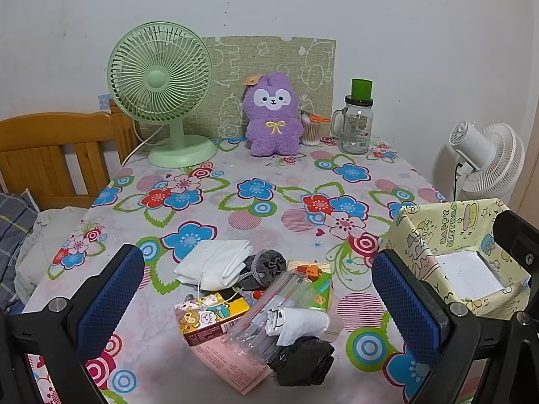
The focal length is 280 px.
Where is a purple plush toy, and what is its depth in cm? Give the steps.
Location: (274, 129)
Edges: (248, 118), (298, 112)
Span in the image = √((298 − 248)² + (118 − 112)²) = 50 px
Real span ≈ 12.4 cm
Depth = focal length × real span / span in the image = 280 × 12.4 / 50 = 69.4 cm
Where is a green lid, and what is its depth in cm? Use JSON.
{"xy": [361, 89], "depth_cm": 60.2}
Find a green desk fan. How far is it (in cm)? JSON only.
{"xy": [160, 64], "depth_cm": 46.7}
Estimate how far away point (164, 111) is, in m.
0.52
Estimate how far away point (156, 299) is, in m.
0.29
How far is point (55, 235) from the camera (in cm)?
48.3
